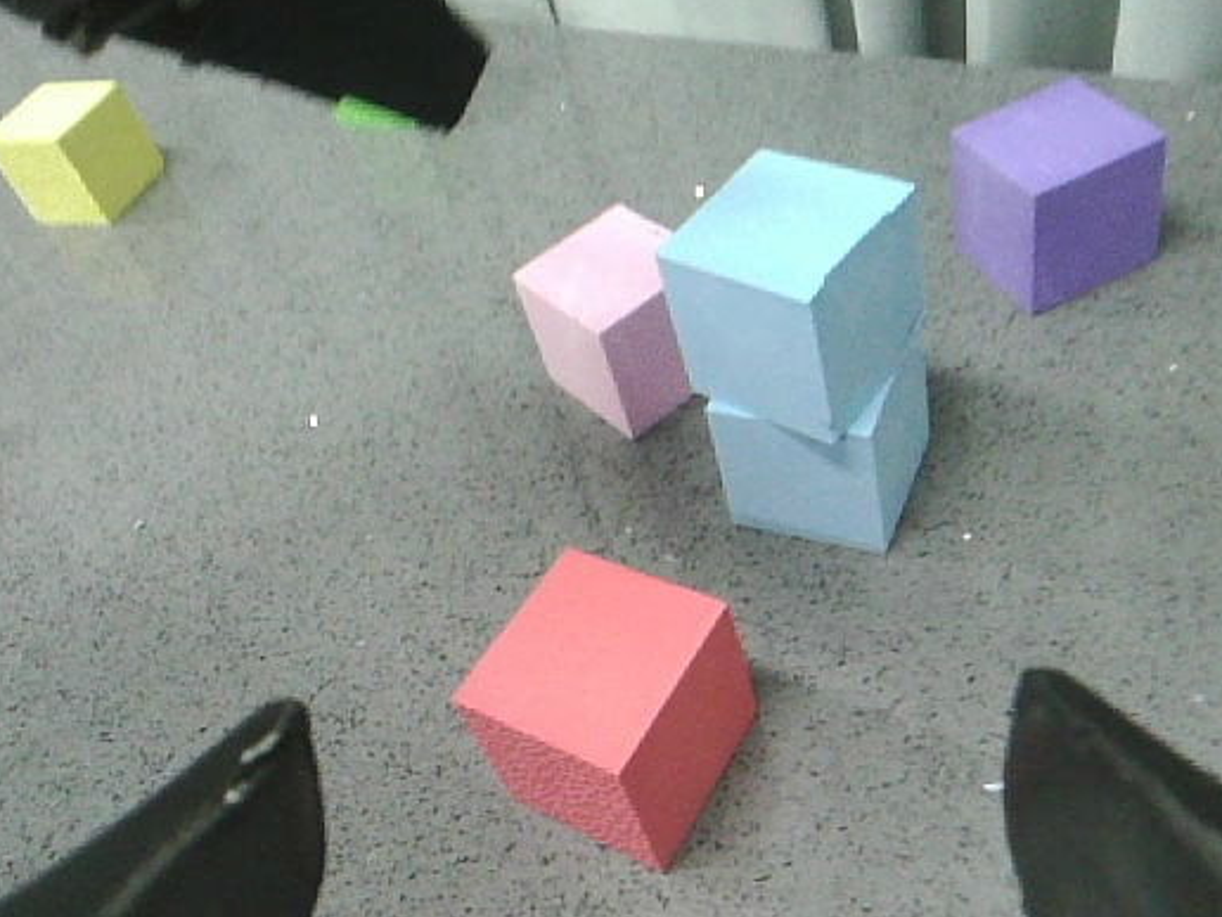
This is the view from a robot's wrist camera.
70 mm of clearance, enough for the yellow cube?
no
